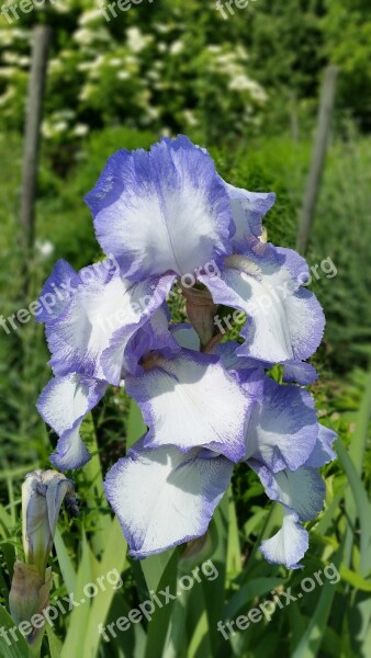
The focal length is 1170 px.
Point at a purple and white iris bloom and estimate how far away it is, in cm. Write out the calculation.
Position in the image: (179, 360)
Edge pixels: (146, 152), (271, 560)
Apparent size = √((271 - 146)² + (560 - 152)²) = 427 px
Actual size ≈ 24.2 cm
Depth = focal length × actual size / apparent size = 1170 × 24.2 / 427 = 66.3 cm
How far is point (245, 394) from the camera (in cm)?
66.0
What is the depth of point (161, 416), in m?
0.65
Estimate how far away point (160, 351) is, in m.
0.68
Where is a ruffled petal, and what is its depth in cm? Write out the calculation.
Position in the image: (161, 210)
Edge pixels: (96, 185), (229, 236)
Apparent size = √((229 - 96)² + (236 - 185)²) = 142 px
Actual size ≈ 8.0 cm
Depth = focal length × actual size / apparent size = 1170 × 8.0 / 142 = 65.9 cm
